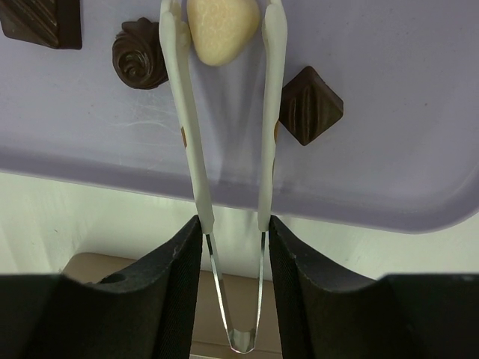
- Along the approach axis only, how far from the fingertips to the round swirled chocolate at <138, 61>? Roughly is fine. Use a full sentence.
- Looking down the gripper's axis, the fingertips are behind the round swirled chocolate at <138, 61> by 3 cm.
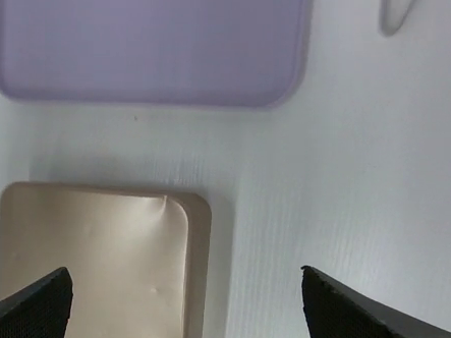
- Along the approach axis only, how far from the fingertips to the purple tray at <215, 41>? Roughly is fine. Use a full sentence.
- Looking down the gripper's axis, the fingertips are behind the purple tray at <215, 41> by 27 cm.
